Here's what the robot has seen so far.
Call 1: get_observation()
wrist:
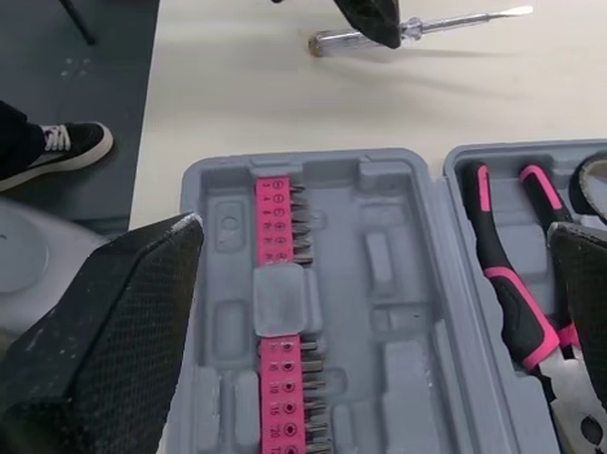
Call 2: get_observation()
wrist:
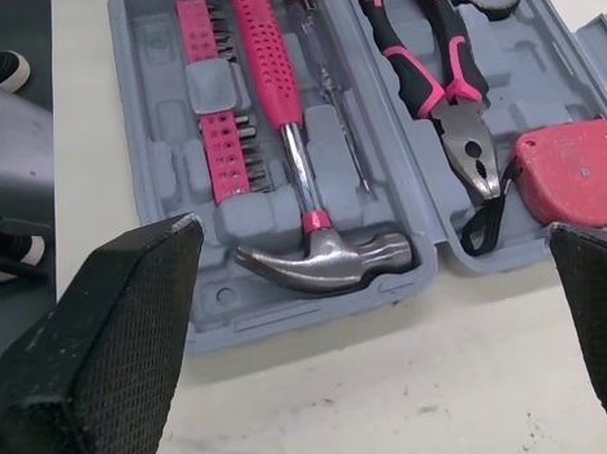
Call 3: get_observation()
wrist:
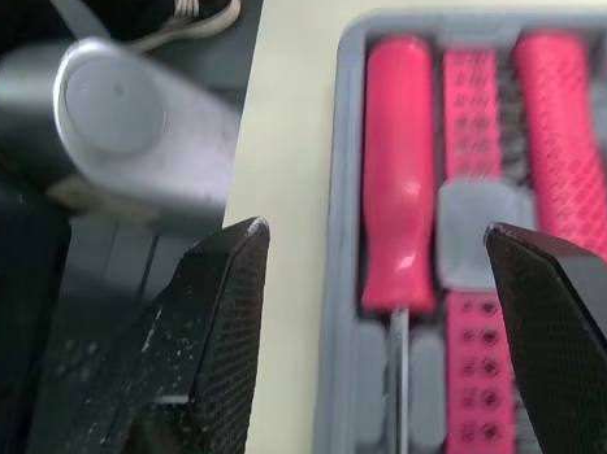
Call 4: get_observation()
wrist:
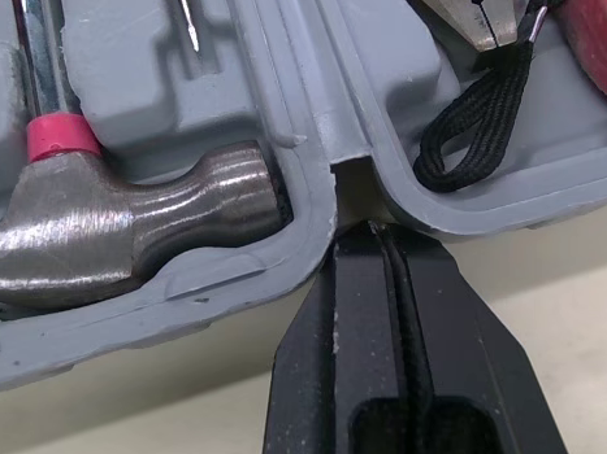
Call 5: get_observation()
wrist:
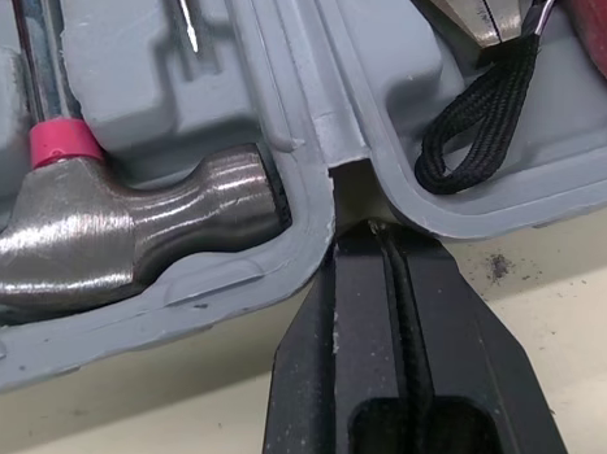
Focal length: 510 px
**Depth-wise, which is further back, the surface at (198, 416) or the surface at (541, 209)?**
the surface at (198, 416)

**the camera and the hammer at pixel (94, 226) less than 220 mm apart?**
yes

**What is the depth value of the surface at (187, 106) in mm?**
102 mm

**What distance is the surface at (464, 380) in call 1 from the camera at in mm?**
200 mm

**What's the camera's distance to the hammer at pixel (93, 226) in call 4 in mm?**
91 mm

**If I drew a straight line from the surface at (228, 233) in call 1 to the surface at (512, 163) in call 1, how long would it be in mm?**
149 mm

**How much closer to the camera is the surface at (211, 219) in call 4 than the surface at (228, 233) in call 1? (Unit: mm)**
156 mm

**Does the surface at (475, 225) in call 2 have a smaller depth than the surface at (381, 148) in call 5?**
no

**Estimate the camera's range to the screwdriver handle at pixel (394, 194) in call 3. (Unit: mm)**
148 mm

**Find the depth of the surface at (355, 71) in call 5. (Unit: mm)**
94 mm

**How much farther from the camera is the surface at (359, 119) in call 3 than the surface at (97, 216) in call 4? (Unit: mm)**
68 mm

